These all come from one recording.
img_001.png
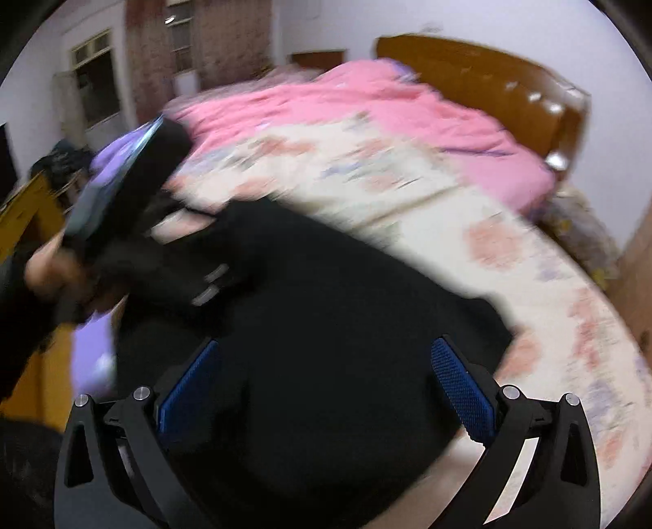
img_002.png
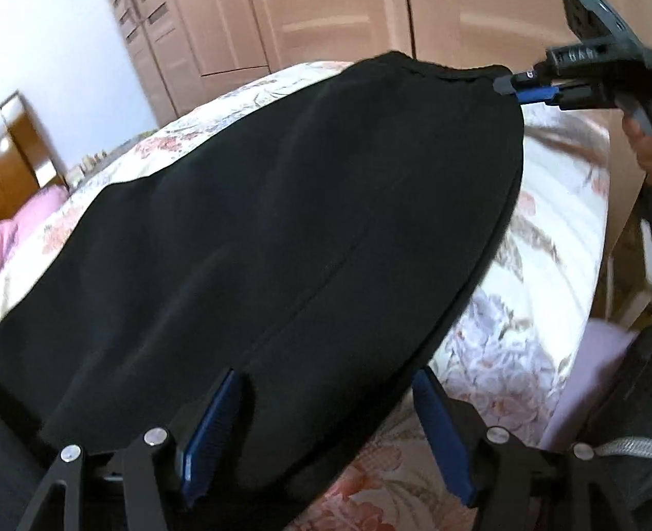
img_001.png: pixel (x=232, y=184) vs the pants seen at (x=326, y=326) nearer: The pants seen at (x=326, y=326).
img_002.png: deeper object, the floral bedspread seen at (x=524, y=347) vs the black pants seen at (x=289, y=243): The black pants.
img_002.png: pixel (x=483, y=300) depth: 0.145 m.
